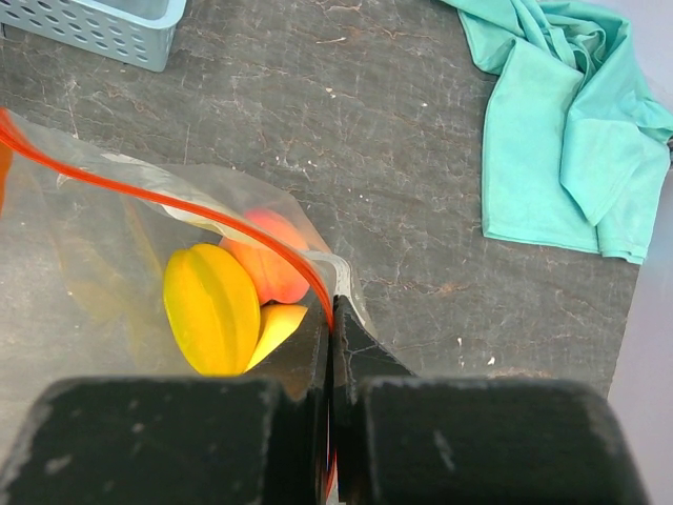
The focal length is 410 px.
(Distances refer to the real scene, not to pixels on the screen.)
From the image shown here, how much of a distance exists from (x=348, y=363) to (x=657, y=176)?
0.671 metres

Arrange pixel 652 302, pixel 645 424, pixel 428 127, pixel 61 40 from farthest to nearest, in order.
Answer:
pixel 652 302, pixel 645 424, pixel 428 127, pixel 61 40

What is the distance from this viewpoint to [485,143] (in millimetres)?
463

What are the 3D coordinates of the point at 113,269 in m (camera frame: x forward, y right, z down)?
(0.328, -0.180, 0.013)

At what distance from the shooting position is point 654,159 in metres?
0.566

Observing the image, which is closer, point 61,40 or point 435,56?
point 61,40

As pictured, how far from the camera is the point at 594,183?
19.78 inches

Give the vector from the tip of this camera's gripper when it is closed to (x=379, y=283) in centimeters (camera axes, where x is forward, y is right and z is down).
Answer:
(25.9, 4.4, 1.3)

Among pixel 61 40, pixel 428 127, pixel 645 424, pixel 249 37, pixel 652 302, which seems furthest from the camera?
pixel 652 302

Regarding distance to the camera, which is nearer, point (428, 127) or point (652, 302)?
point (428, 127)

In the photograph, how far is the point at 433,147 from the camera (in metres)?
0.445

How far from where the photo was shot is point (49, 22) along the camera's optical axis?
29.9cm

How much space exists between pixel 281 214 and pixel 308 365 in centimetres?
30.4

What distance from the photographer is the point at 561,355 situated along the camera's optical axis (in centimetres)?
48.2

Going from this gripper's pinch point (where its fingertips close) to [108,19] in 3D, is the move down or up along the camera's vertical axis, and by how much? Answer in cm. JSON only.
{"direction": "up", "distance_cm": 17.8}

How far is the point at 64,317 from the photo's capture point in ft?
1.029

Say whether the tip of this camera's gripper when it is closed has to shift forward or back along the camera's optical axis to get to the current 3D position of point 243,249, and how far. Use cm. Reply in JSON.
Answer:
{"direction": "forward", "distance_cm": 14.8}

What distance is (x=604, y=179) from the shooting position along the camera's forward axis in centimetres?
51.0

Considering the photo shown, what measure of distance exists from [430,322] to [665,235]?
40.3 centimetres

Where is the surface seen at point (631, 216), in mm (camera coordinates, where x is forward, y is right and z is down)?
(535, 389, -50)

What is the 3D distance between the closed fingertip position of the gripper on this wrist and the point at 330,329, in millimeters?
38

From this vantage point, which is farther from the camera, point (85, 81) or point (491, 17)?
point (491, 17)

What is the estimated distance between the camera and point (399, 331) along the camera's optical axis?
1.349ft

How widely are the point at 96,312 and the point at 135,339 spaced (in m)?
0.036

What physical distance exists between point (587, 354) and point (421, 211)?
0.281 metres

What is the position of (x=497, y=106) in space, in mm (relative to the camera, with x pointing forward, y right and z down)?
(463, 183, -167)

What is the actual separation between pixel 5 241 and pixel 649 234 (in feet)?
2.348
